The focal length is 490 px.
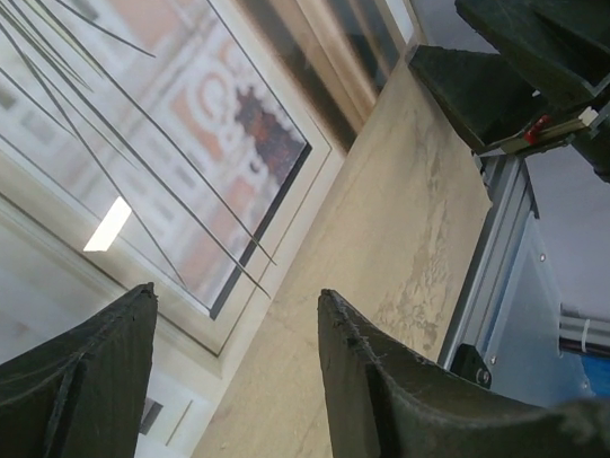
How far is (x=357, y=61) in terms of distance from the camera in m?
0.28

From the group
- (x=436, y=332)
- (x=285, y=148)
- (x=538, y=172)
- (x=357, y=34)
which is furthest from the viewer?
(x=538, y=172)

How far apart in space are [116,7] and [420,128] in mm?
236

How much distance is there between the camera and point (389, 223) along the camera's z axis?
323 millimetres

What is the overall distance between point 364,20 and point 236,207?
0.473ft

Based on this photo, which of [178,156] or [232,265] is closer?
[178,156]

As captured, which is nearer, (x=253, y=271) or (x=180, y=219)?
(x=180, y=219)

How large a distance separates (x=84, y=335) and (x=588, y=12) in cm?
27.3

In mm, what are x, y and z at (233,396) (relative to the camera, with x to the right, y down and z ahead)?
(-33, 78, 224)

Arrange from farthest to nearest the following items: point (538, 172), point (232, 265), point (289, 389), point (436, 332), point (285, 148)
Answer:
point (538, 172), point (436, 332), point (289, 389), point (285, 148), point (232, 265)

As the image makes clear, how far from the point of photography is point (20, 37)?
5.49 inches

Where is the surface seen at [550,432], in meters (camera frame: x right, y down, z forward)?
(0.019, 0.016, 0.040)

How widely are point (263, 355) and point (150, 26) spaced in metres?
0.16

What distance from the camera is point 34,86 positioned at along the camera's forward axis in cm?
14.3

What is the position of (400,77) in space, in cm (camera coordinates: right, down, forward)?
(6.2, -10.0, 32.3)

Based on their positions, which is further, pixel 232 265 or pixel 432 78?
pixel 432 78

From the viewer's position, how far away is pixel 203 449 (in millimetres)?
212

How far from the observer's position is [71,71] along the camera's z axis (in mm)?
152

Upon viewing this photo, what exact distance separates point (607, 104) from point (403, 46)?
119mm

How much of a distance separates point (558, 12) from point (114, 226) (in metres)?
0.24

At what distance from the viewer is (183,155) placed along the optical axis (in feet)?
0.62

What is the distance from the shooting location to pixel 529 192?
54.0 centimetres

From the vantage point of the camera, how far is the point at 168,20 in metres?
0.18
